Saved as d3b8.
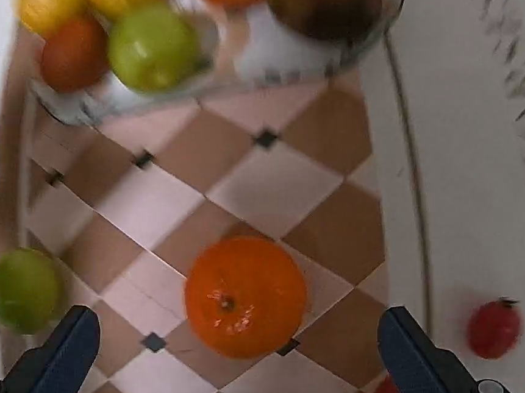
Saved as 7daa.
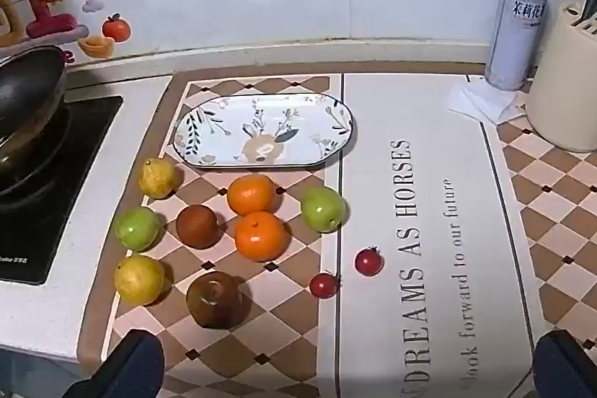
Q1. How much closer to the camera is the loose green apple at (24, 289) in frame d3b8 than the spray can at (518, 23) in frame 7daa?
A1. 42.5 centimetres

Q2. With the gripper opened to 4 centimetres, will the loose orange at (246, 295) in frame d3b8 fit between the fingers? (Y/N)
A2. N

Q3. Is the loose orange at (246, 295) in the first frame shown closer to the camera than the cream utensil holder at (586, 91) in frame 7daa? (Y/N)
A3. Y

